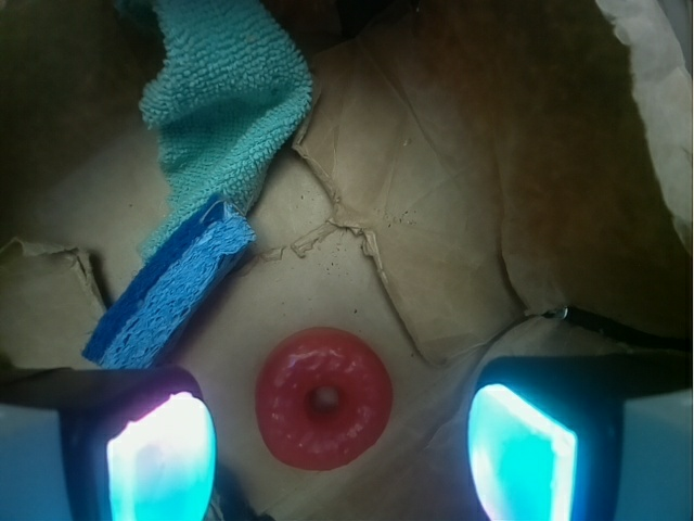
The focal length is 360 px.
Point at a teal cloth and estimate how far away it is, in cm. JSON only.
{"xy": [228, 98], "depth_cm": 12.2}
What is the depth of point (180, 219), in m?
0.133
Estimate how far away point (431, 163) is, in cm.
16.4
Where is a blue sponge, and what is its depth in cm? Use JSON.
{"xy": [143, 322], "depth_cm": 11.8}
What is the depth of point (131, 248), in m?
0.147
